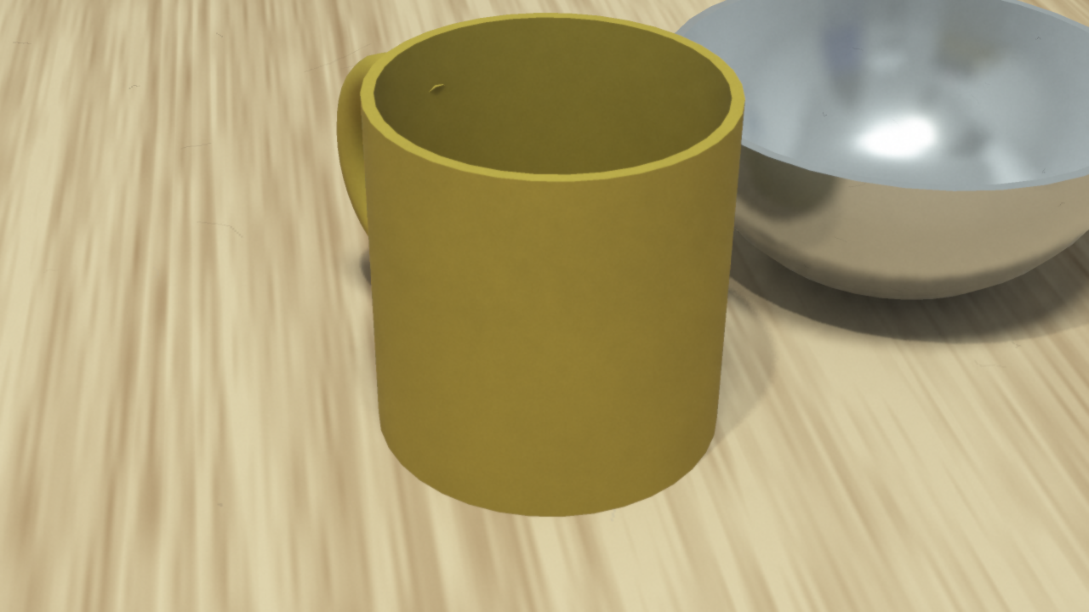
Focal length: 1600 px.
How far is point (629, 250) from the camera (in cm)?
34.3
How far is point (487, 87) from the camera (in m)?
0.407
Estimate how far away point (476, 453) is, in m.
0.374
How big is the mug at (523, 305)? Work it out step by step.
True size ≈ 12.5 cm
Opposite edges: (505, 513), (549, 12)
Apparent size = √((549 - 505)² + (513 - 12)²) = 503 px
